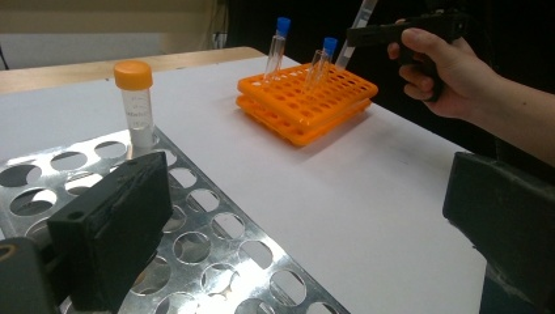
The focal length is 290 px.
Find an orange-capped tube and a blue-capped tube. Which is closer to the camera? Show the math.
Orange-capped tube: pixel (131, 71), depth: about 16.5 cm
Blue-capped tube: pixel (284, 22), depth: about 36.5 cm
Comparison: 16.5 < 36.5
Closer: orange-capped tube
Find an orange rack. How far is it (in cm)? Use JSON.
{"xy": [297, 113], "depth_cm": 35.0}
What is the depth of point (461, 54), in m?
0.330
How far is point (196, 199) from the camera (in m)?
0.172
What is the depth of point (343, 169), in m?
0.364
